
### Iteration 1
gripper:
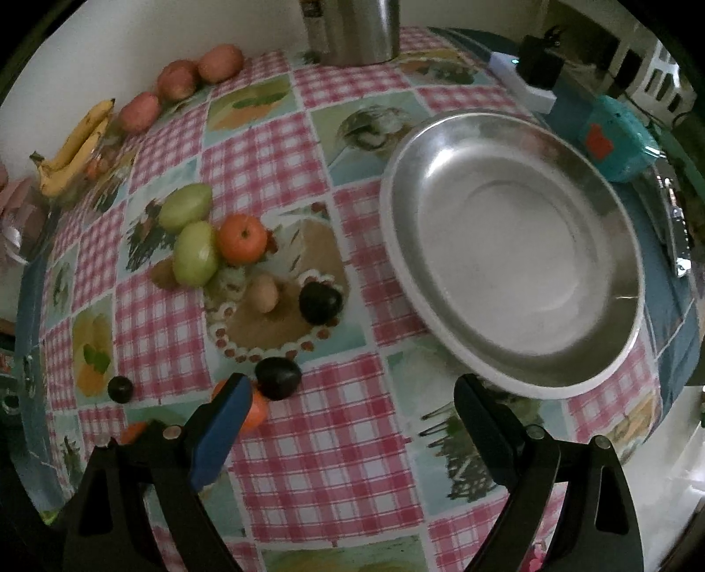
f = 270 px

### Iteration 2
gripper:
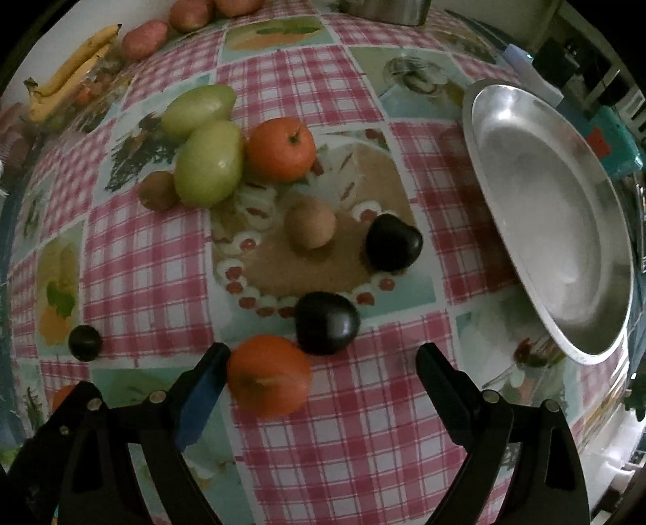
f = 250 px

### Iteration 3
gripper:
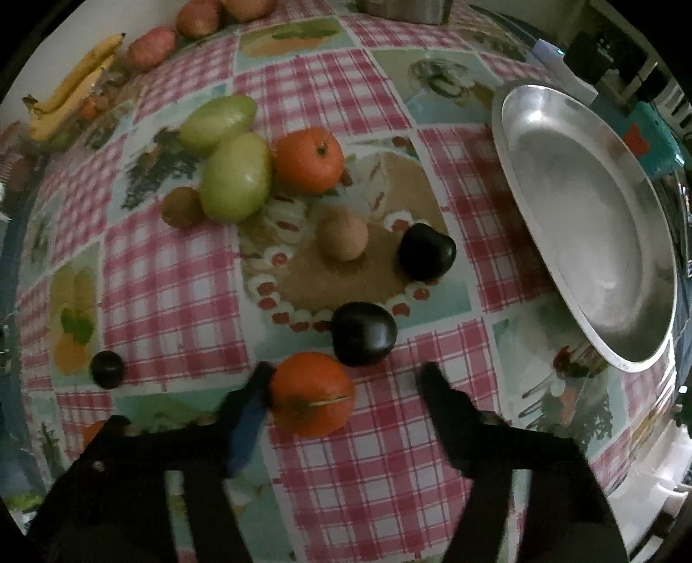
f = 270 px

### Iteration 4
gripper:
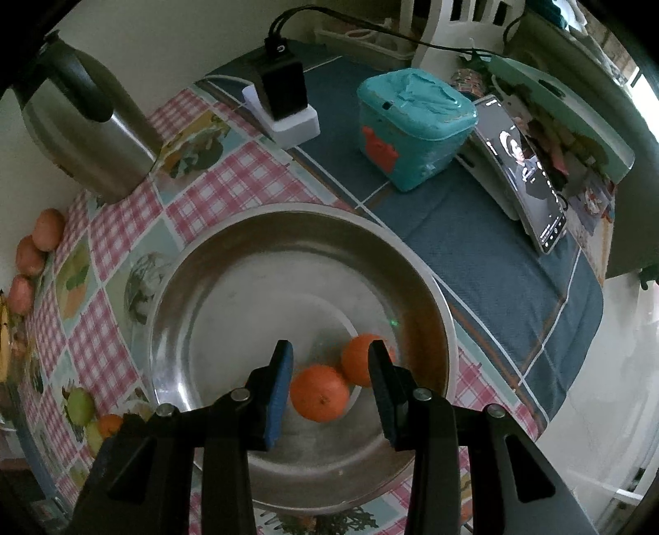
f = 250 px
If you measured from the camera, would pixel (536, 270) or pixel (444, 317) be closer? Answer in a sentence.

Between pixel (536, 270) and pixel (444, 317), the lens is nearest to pixel (444, 317).

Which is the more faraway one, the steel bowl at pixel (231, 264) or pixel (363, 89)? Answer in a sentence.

Between the steel bowl at pixel (231, 264) and pixel (363, 89), the one lying at greater depth is the steel bowl at pixel (231, 264).

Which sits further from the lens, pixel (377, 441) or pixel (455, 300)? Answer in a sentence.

Of pixel (455, 300) and pixel (377, 441), the camera is farther from pixel (455, 300).

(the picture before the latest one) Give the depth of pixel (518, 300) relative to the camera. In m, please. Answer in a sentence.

Measured from the camera, pixel (518, 300) is 0.127 metres away.

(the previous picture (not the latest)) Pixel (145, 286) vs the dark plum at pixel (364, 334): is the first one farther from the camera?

yes

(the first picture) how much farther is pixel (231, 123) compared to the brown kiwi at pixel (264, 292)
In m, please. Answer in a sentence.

The distance from the camera to pixel (231, 123) minus the distance to the brown kiwi at pixel (264, 292) comes out to 0.076 metres.

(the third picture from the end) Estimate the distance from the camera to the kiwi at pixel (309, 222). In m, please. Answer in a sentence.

The distance from the camera to the kiwi at pixel (309, 222) is 0.107 metres.

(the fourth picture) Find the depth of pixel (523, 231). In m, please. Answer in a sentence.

Pixel (523, 231) is at a depth of 0.198 metres.

